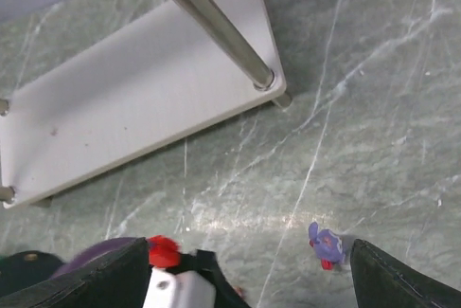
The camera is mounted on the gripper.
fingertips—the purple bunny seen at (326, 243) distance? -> 25.9 cm
